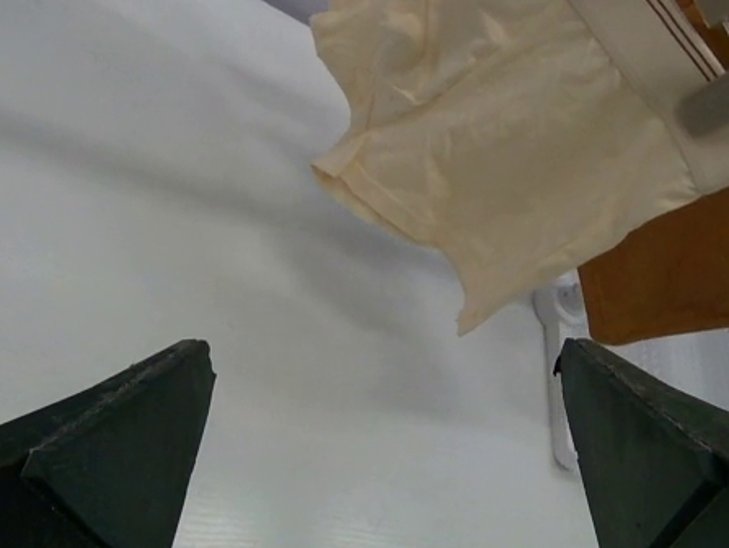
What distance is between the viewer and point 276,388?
1.570ft

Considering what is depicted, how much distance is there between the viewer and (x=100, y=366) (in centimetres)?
42.0

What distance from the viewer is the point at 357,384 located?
519 millimetres

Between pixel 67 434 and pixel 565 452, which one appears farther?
pixel 565 452

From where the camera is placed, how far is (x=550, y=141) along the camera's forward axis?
33.0 centimetres

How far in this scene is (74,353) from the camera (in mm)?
415

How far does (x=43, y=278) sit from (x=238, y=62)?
280 millimetres

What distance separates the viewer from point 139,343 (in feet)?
1.442

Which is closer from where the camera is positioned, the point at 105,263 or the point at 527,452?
the point at 105,263

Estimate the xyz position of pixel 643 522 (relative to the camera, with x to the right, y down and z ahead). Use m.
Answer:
(0.044, 0.040, 0.097)

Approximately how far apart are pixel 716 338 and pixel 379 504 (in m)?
0.569

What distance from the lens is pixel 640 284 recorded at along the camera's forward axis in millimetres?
462

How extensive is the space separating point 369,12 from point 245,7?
0.907 feet

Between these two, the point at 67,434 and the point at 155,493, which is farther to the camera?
the point at 155,493

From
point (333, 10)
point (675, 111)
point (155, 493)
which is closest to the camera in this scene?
point (155, 493)

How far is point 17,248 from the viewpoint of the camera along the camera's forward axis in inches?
16.67

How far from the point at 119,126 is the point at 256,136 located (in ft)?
0.381

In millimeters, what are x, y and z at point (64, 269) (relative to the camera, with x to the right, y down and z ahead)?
(-197, -3, 434)

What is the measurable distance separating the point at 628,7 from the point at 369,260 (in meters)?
0.342

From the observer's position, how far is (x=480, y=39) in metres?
0.343

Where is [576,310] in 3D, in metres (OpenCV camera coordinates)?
(0.228, 0.039, 0.670)

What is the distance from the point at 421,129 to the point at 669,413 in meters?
0.311

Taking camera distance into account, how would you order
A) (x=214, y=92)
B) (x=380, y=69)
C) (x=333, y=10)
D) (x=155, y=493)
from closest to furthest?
1. (x=155, y=493)
2. (x=380, y=69)
3. (x=333, y=10)
4. (x=214, y=92)
